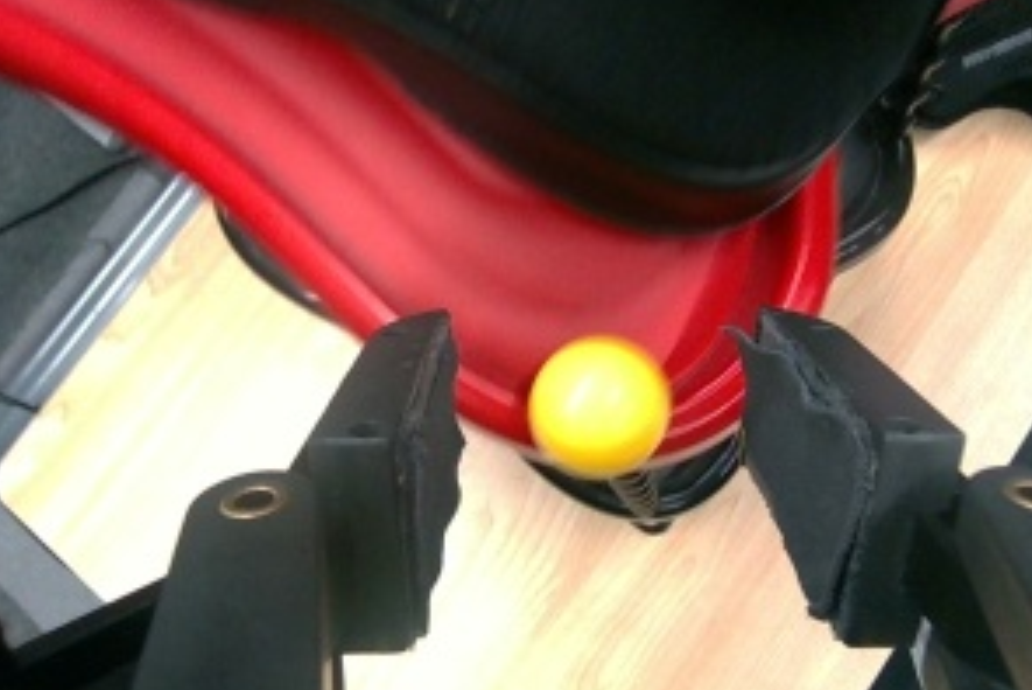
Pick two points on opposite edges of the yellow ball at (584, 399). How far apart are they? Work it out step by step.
Actual size ~ 3.1 cm
Edge pixels: (535, 375), (663, 440)
Apparent size = sqrt((663 - 535)**2 + (440 - 375)**2) = 144 px
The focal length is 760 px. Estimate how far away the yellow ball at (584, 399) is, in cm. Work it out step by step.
Depth = focal length * actual size / apparent size = 760 * 3.1 / 144 = 16.4 cm
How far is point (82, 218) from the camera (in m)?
1.478
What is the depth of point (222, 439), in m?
0.568
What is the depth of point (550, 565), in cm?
50.4
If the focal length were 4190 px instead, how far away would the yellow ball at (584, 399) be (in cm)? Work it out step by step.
Depth = focal length * actual size / apparent size = 4190 * 3.1 / 144 = 90.2 cm
